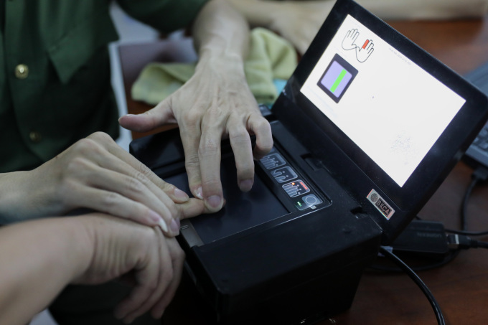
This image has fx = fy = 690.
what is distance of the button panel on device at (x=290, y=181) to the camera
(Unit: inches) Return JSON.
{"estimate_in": 29.1}

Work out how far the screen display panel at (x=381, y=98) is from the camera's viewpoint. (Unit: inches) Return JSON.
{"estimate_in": 28.5}

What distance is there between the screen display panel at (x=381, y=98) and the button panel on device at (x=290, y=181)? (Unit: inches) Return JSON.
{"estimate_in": 5.1}

